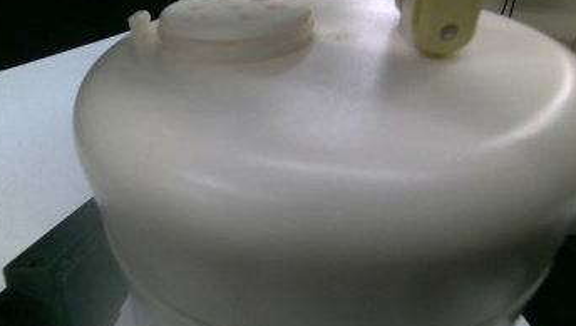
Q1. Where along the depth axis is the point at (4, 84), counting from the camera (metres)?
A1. 0.328

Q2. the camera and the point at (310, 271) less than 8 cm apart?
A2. Yes.

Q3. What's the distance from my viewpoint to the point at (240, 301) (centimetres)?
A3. 5.1

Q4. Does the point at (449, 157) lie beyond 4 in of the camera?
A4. No.

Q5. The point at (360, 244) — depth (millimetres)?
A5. 44

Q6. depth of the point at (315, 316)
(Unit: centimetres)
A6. 5.0

